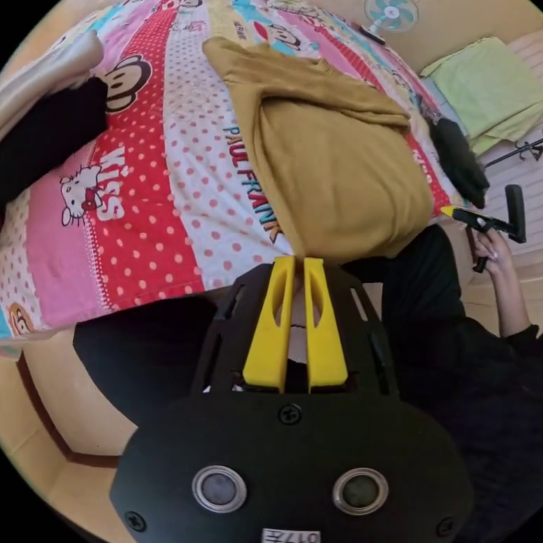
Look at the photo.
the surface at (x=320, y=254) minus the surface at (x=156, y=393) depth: 8.4 cm
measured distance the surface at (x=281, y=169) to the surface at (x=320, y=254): 12.5 cm
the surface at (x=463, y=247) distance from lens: 159.2 cm
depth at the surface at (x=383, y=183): 29.0 cm
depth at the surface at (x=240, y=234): 22.0 cm
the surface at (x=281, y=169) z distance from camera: 22.7 cm
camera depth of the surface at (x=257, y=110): 22.5 cm
